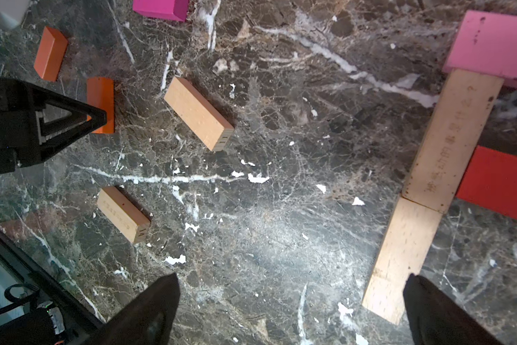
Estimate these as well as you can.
gripper to the orange block located at [52, 47] move?? left right up down fwd back
Use cm. Tell me briefly. -> Estimate: 31.5cm to the left, 6.9cm up and 26.7cm forward.
